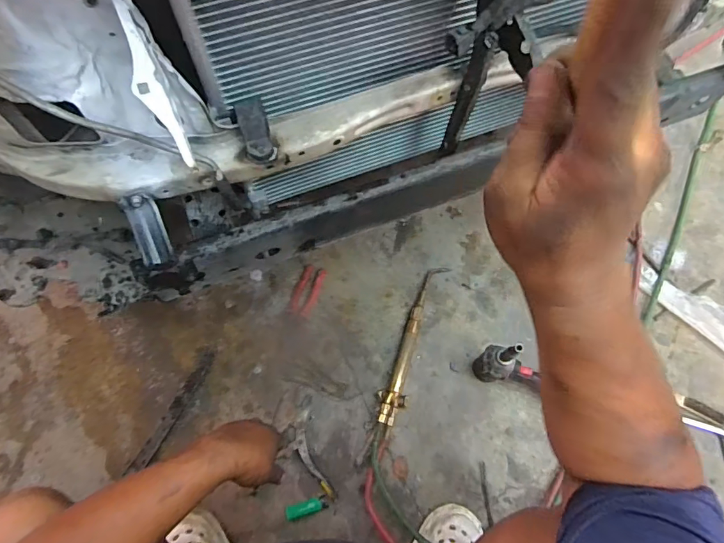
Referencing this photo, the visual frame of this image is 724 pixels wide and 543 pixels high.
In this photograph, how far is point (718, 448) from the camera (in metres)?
0.90

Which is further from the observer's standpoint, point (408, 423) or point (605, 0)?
point (408, 423)

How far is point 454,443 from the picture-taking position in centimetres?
90.2

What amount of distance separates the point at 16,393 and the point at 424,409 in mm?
826

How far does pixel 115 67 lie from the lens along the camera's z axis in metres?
0.46

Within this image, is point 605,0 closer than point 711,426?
Yes

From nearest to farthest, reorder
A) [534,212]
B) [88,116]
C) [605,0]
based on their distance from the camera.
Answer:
[605,0], [534,212], [88,116]

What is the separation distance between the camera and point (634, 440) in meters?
0.32

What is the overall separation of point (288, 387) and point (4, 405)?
560mm

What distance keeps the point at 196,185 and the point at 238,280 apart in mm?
480

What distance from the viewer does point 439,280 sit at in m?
1.00

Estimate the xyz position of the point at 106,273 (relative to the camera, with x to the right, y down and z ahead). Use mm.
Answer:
(-436, 4, 759)

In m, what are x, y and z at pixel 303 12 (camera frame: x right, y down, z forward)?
(-0.065, -0.286, 0.501)

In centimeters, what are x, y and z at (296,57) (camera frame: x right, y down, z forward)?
(-7.8, -25.3, 53.4)

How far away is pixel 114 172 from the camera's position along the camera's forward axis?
50.9cm

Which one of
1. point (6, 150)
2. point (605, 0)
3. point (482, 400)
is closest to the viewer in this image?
point (605, 0)

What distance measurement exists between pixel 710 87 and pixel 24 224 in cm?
118.3

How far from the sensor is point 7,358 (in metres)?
0.91

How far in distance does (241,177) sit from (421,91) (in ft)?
0.84

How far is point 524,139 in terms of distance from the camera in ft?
0.76

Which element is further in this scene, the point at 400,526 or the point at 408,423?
the point at 408,423

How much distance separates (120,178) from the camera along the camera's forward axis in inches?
20.12

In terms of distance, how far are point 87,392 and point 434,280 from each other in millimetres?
767
